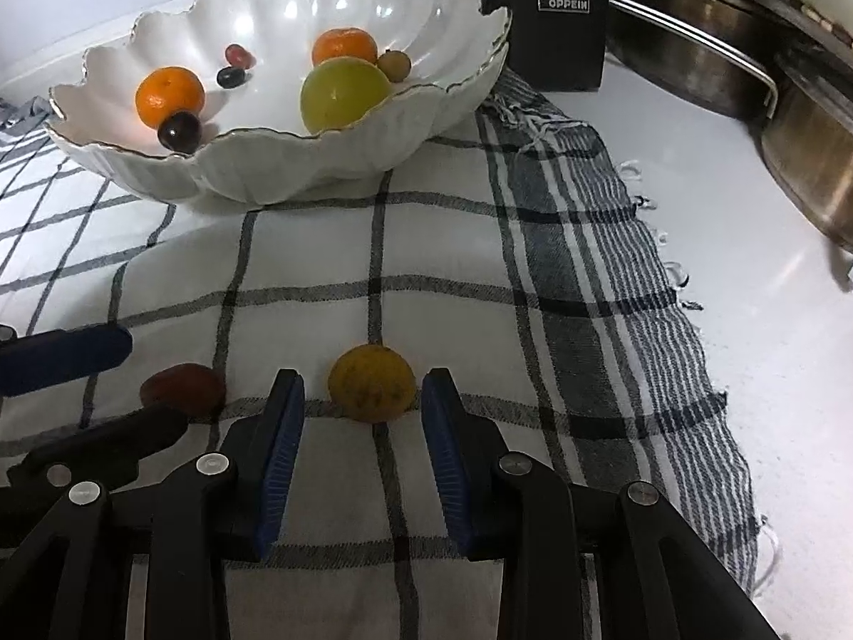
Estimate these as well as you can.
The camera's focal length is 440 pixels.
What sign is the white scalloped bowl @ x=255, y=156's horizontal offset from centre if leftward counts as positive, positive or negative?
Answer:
positive
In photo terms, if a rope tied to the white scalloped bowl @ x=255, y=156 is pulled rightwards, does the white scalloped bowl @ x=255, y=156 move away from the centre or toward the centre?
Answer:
toward the centre
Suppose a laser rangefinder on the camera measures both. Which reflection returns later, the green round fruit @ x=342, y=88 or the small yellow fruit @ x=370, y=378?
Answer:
the green round fruit
